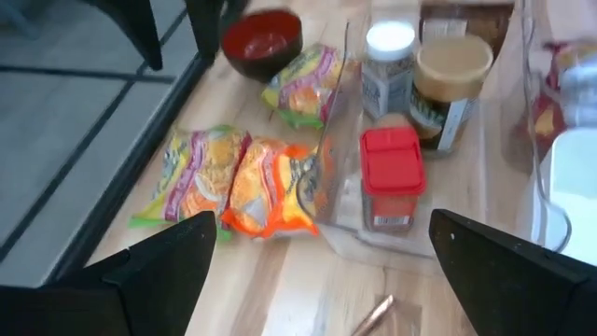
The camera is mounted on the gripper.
**Question:** Estimate the real-world distance between the packets located at 233,177 and the surface at 441,45. [cm] A rough figure will do.
**Answer:** 24 centimeters

**Question:** What's the depth to the packets located at 233,177, in cm? A rough figure will do.
**Answer:** 33 centimeters

**Question:** What's the distance from my viewpoint to the surface at 32,31, in cm? A rough figure will do.
**Answer:** 268 centimeters

**Question:** Compute the depth of the surface at 419,78 in camera coordinates. [cm] A rough figure will do.
**Answer:** 26 centimeters

**Question:** how about the surface at 61,111, is it farther than 100 centimeters from the camera
True or false?
**Answer:** True

**Question:** Tell me the distance from the viewpoint to the surface at 441,45. [cm] A rough figure will do.
**Answer:** 26 centimeters

**Question:** Find the depth of the surface at 112,26. [cm] A rough figure will do.
**Answer:** 255 centimeters

